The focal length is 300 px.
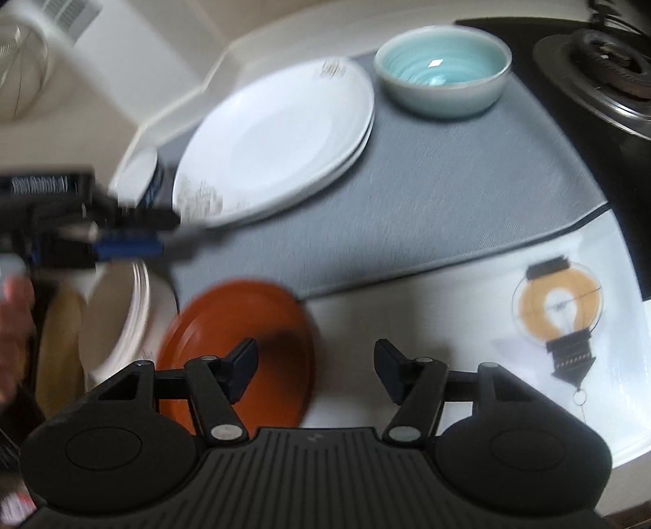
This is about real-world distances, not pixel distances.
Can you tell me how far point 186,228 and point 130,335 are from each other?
127 millimetres

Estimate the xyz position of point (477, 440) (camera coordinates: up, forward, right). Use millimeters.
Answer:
(-35, 51, 32)

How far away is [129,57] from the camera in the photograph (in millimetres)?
274

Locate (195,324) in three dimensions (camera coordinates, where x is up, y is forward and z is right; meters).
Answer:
(-0.040, 0.220, -0.099)

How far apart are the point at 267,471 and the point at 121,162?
47.9cm

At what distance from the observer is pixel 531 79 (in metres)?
0.190

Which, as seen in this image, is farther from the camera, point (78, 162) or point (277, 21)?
point (277, 21)

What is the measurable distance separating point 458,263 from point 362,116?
13.3 cm

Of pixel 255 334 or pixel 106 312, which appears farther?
pixel 106 312

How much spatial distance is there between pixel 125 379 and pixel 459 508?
90mm

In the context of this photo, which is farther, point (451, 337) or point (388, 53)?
point (388, 53)

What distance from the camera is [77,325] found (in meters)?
0.332

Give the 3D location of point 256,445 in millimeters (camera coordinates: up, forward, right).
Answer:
(-34, 53, -13)

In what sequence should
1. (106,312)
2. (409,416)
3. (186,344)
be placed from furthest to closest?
(106,312), (186,344), (409,416)

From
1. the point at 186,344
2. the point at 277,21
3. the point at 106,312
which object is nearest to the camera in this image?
the point at 186,344

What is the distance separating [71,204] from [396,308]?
0.194 meters

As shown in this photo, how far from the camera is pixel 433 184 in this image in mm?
194

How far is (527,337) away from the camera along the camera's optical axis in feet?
0.443

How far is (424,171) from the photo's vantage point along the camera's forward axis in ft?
0.662

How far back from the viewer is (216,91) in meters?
0.366

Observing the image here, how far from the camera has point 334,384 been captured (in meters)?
0.172

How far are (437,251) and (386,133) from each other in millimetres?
119

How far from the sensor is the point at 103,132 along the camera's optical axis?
32.9 centimetres
